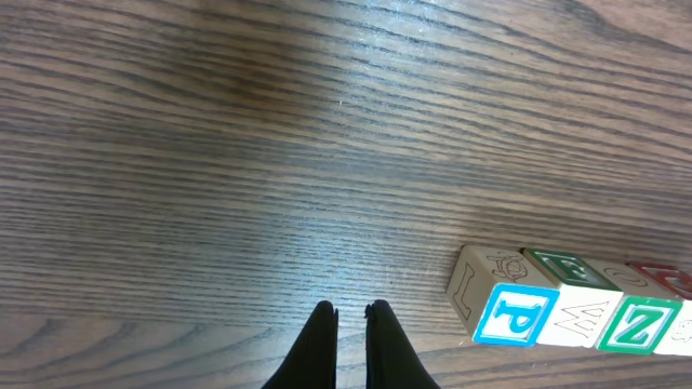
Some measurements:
**How far is the spot at pixel column 571, row 144 away from the spot at pixel column 510, row 305 (inches)? Round it. Leave out the unit.**
3

**What's the camera's distance to the spot at pixel column 52, row 241 (inches)? Round it. Leave out the unit.**
5

**Judging from the image, how far is the spot at pixel column 462, row 50 from the spot at pixel column 510, row 82 (inches)? Round it. Leave out the unit.**
1

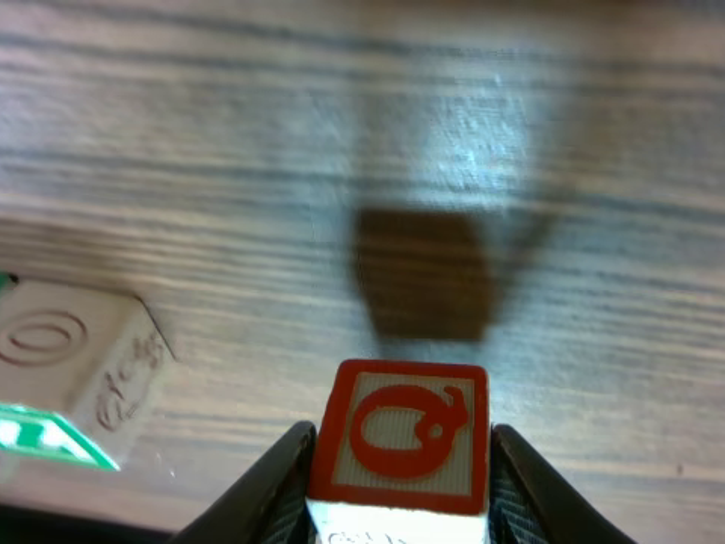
**How far is the spot at pixel column 8, row 65 away from the spot at pixel column 677, row 157 (inches)? Round it. Leave out the unit.**
4

**What's the camera's distance to the spot at pixel column 189, row 83 (inches)? Round it. Leave out the unit.**
3

**Judging from the image, how far is the spot at pixel column 450, row 357 from the spot at pixel column 189, row 83 (inches)? Round it. Leave out the unit.**
3

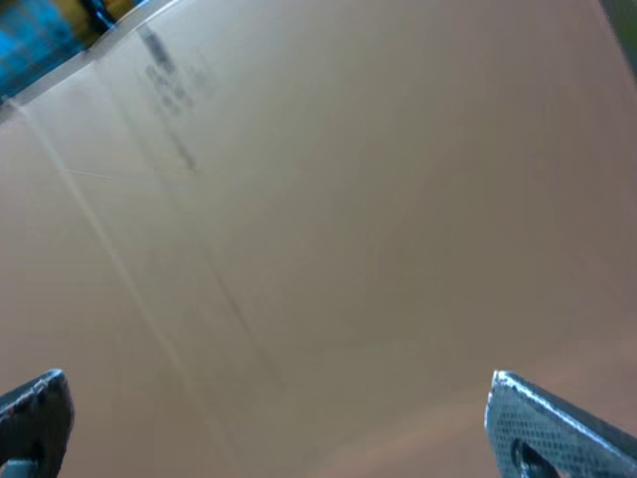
**How far is the spot at pixel column 451, row 244 away from the spot at pixel column 215, row 298 (inches)? Round it. Leave out the unit.**
15

**What's the camera's distance to the spot at pixel column 490, row 61 (inches)? Round it. Leave out the unit.**
25

**Judging from the image, how far is the spot at pixel column 301, row 113 from the spot at pixel column 380, row 146 (inches)? Round it. Leave out the unit.**
5

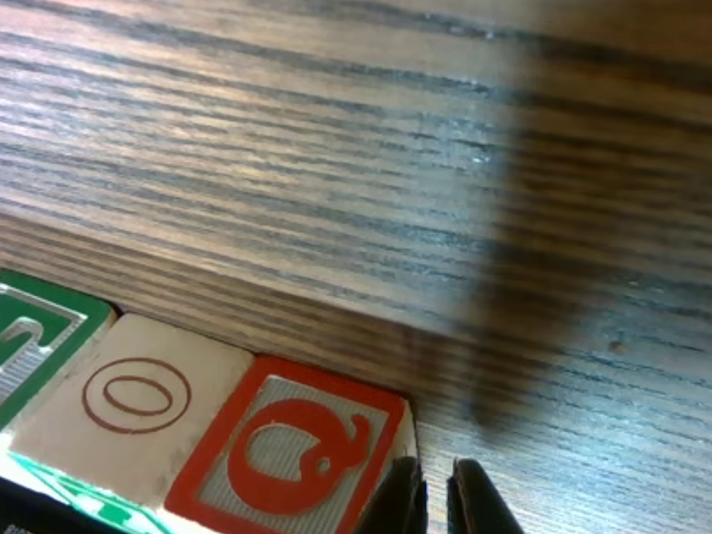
**How far is the spot at pixel column 693, row 302 away from the spot at pixel column 140, row 519 (inches)? Round it. Leave out the unit.**
3

**What's the camera's distance to the spot at pixel column 275, row 358 (inches)? Round it. Leave out the unit.**
4

**Judging from the image, how far is the spot at pixel column 192, row 489 from the spot at pixel column 27, row 312 (inches)? Round it. Leave out the unit.**
2

